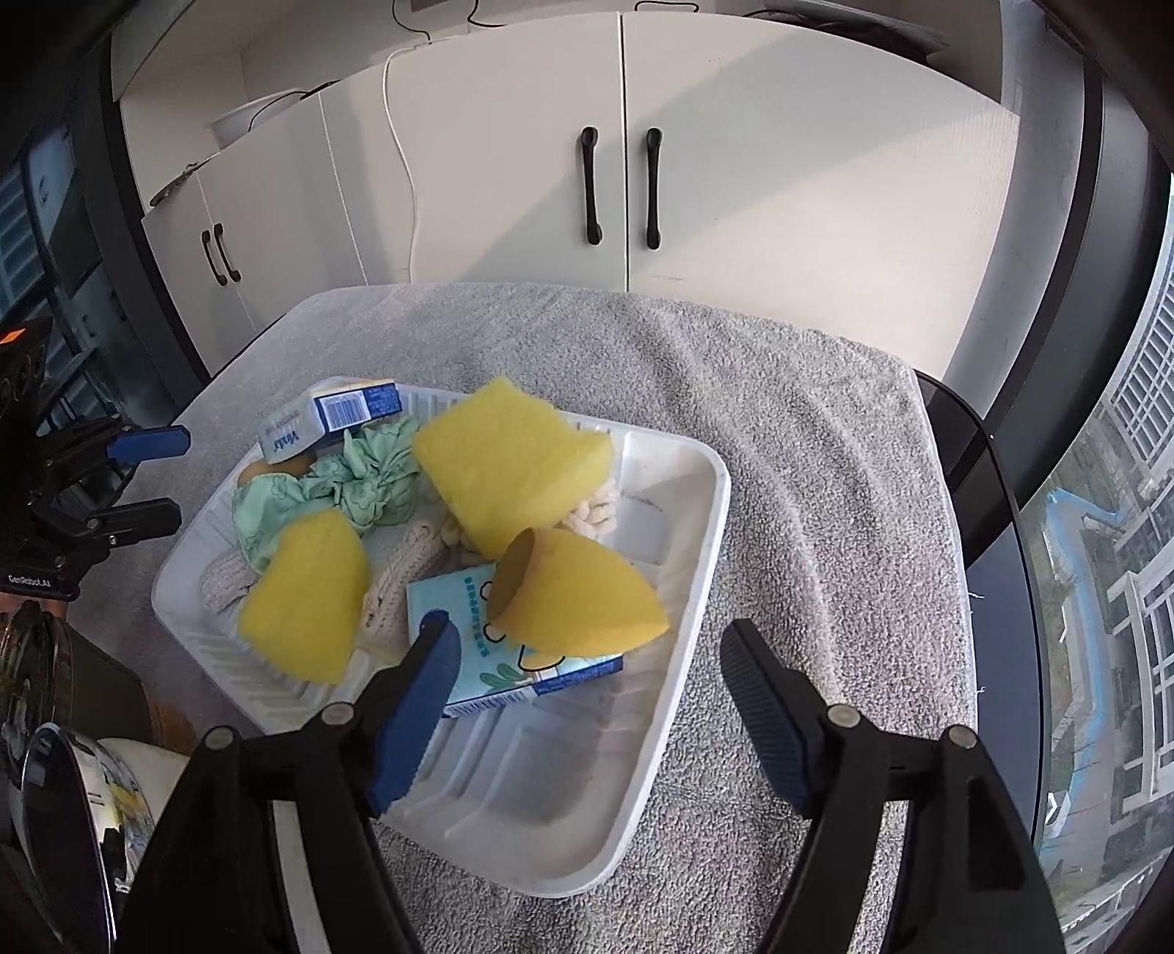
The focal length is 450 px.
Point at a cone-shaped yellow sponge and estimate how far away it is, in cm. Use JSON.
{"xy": [579, 595], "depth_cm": 12.6}
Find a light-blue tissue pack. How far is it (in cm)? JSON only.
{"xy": [499, 646], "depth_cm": 15.1}
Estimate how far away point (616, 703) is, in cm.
15.8
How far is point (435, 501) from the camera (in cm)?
20.8
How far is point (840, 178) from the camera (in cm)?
27.5
